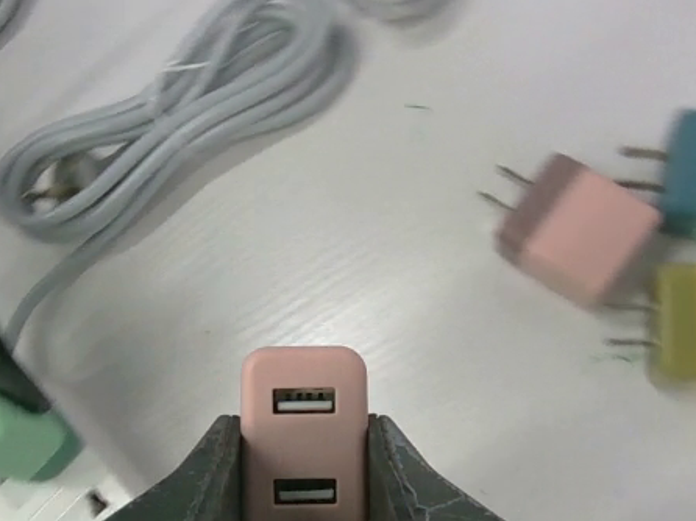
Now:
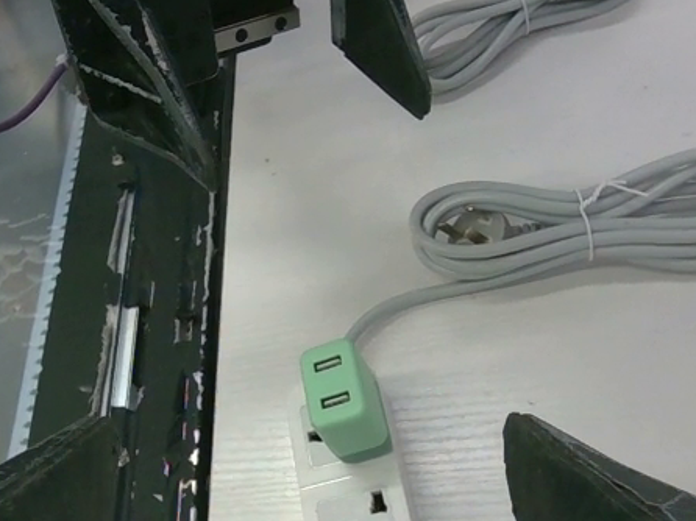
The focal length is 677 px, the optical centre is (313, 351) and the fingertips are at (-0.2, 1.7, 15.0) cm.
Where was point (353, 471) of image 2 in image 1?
[57, 486]
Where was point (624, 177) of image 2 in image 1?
[176, 55]
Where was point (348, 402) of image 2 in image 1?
out of view
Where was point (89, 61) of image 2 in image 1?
out of view
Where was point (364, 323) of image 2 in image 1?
[15, 328]
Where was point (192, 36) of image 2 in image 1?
out of view
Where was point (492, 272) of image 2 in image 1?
[109, 215]
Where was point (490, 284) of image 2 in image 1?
[118, 228]
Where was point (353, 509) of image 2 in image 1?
[77, 520]
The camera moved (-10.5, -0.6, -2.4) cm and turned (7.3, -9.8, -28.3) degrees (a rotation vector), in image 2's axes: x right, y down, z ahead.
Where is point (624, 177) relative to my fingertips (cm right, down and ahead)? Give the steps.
Same point in image 1: (176, 55)
Lens distortion: small
Without the rotation = (176, 55) rotated by (-7.3, 9.8, 28.3) degrees = (421, 150)
Parallax in x = 421 - 624 = -203 px
Pixels from centre = 421 - 313 = 108 px
Depth = (focal length * move right - pixels from centre * move ahead) / parallax = (677 * (-10.5) - 108 * (-2.4)) / (-203) = (-7108.5 - (-259.2)) / (-203) = -6849.3 / (-203) = 33.7 cm
Right of the camera: about 15.6 cm
Down from the camera: about -8.8 cm
Offset = (right, down, depth) - fingertips = (15.6, -8.8, 33.7) - (-0.2, 1.7, 15.0) = (15.8, -10.5, 18.7) cm
Is that point where the fingertips would close? no
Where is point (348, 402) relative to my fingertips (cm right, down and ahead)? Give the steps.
Same point in image 1: out of view, so can't triangulate
Depth by eye: about 27.9 cm
Right of the camera = (x - centre x) * depth / focal length = (348 - 313) * 27.9 / 677 = 1.4 cm
Down from the camera = (y - centre y) * depth / focal length = (402 - 351) * 27.9 / 677 = 2.1 cm
Offset = (right, down, depth) - fingertips = (1.4, 2.1, 27.9) - (-0.2, 1.7, 15.0) = (1.6, 0.4, 12.9) cm
Is that point where the fingertips would close? no
